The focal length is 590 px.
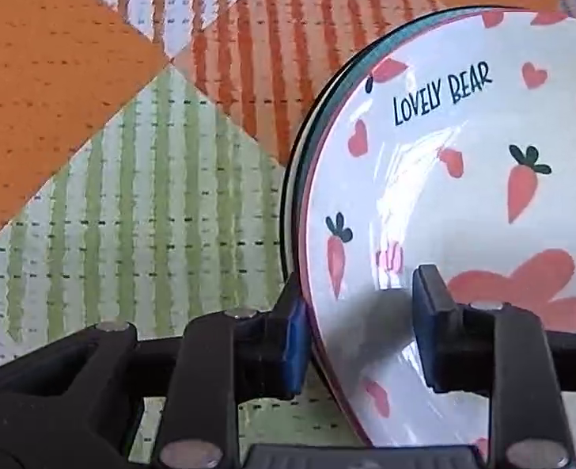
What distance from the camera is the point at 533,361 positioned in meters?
0.085

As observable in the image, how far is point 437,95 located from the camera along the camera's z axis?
0.186 meters

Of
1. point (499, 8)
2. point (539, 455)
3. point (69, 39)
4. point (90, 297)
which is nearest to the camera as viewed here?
point (539, 455)

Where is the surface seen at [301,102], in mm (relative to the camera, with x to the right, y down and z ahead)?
(5, -55, 245)

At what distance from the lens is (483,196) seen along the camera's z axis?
188mm

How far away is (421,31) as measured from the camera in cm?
18.1

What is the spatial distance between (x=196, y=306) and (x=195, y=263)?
0.016 m

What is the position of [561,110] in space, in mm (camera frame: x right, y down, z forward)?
(100, -44, 197)

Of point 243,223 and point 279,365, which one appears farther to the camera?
point 243,223

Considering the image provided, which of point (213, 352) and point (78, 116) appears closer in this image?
point (213, 352)

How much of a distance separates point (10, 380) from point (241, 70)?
0.189 metres

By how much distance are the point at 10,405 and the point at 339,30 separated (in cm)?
22.7

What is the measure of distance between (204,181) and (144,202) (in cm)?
2.5

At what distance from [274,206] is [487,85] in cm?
9.2

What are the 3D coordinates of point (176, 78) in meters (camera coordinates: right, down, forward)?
(-0.048, -0.064, 0.239)

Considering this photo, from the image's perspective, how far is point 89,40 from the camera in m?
0.238

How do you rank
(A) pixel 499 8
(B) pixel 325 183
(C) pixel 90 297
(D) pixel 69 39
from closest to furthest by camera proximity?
(B) pixel 325 183 < (A) pixel 499 8 < (C) pixel 90 297 < (D) pixel 69 39

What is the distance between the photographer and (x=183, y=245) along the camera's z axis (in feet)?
0.724

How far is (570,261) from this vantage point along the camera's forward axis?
18.7 centimetres

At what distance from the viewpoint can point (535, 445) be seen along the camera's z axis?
0.208 feet

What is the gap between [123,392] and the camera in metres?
0.090

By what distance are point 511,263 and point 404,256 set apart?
0.038m

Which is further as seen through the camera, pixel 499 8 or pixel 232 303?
pixel 232 303
